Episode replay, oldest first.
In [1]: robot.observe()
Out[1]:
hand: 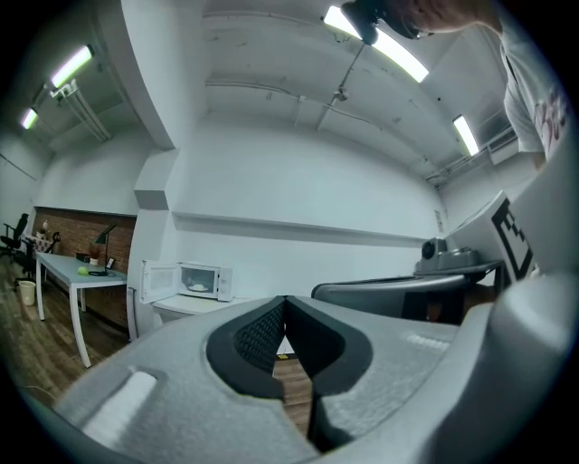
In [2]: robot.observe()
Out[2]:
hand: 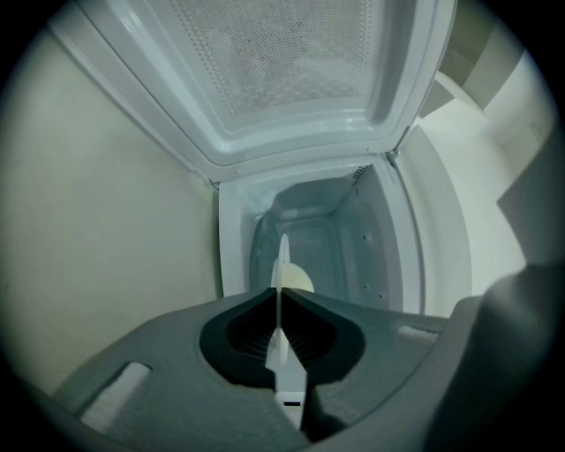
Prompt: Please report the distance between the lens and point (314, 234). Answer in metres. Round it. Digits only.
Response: 0.4

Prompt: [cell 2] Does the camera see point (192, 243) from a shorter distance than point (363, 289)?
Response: yes

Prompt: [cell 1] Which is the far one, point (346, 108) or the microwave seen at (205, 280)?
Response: point (346, 108)

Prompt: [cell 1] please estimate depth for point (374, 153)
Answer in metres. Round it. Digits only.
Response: 2.1

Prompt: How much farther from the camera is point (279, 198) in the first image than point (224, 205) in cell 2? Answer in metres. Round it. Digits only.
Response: 1.2

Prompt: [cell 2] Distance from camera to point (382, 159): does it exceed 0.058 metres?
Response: yes

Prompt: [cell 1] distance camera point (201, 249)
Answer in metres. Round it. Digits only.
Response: 1.2

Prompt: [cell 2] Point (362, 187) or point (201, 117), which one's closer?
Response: point (201, 117)

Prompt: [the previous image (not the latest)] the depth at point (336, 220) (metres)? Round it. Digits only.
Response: 1.5

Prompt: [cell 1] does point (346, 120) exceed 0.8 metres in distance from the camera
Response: yes

